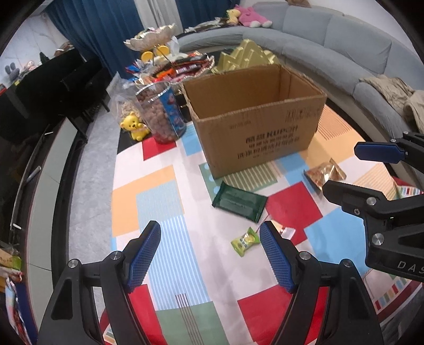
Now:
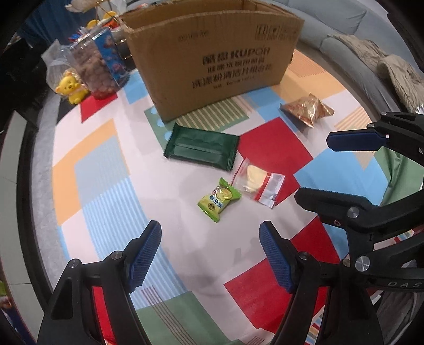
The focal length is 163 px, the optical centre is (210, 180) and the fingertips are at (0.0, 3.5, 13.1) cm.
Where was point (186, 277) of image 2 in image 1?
[211, 291]
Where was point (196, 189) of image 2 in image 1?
[231, 232]
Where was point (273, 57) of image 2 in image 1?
[300, 131]
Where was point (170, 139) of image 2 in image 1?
[217, 193]
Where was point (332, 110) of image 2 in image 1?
[345, 175]
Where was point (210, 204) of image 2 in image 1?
[239, 244]
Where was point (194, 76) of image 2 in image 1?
[239, 150]
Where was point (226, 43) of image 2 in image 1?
[263, 127]
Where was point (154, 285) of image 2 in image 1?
[186, 293]
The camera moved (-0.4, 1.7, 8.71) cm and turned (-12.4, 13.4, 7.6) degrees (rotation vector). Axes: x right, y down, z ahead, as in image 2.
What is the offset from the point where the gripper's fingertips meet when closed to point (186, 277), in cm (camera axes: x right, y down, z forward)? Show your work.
In image 1: (211, 291)
Lens distortion: too large to triangulate
Depth by eye ≈ 16.8 cm
Right of the camera ≈ -2.8 cm
Down from the camera ≈ 11.5 cm
From the fingertips = (right, down, depth) - fingertips = (-2.8, 11.5, 16.8) - (0.0, 3.5, 13.1) = (-2.8, 8.0, 3.7) cm
If I closed now, would that point be between the fingertips? no
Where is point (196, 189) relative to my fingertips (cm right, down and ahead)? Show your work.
In image 1: (231, 232)
Lens distortion: small
Without the rotation = (231, 232) rotated by (12.4, -13.4, -7.6) degrees = (197, 194)
Shift in y = 194 - 189 = 5 px, too small to triangulate
Depth by eye ≈ 19.9 cm
Right of the camera = (x - centre x) · depth / focal length = (196 - 210) · 19.9 / 163 = -1.7 cm
Down from the camera = (y - centre y) · depth / focal length = (189 - 180) · 19.9 / 163 = 1.1 cm
From the fingertips = (right, down, depth) - fingertips = (-1.7, 1.1, 19.9) - (0.0, 3.5, 13.1) = (-1.7, -2.4, 6.8) cm
If I closed now, would that point be between the fingertips? no
